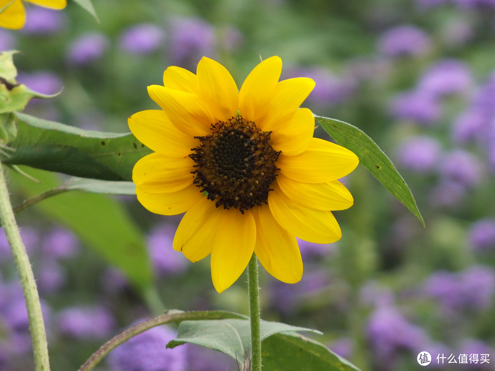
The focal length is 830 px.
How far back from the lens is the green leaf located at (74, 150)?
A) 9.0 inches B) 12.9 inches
B
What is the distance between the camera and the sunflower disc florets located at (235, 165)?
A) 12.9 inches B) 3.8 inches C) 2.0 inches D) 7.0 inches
A
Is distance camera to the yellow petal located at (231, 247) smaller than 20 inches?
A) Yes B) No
A
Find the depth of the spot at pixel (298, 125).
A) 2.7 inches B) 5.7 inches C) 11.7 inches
C
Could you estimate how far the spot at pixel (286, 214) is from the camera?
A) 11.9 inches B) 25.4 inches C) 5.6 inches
A
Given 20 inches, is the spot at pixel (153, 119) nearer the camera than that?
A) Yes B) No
A
